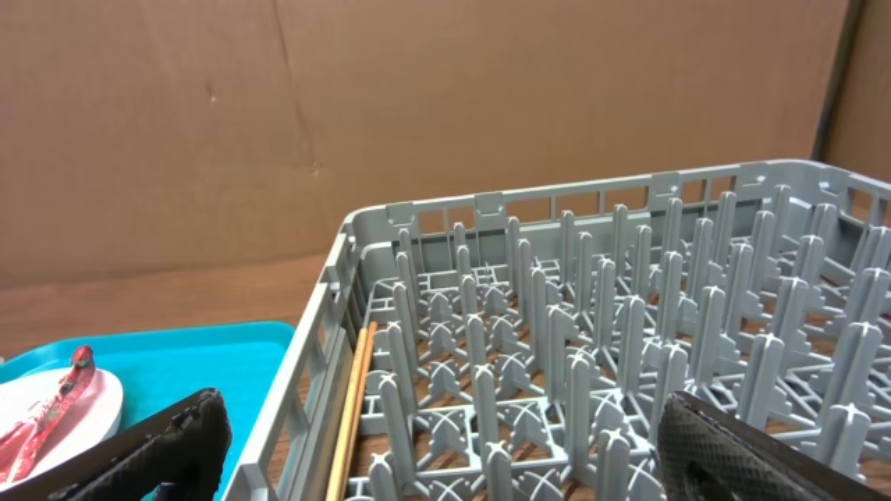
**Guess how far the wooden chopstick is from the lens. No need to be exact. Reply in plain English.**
I'd estimate 0.38 m.

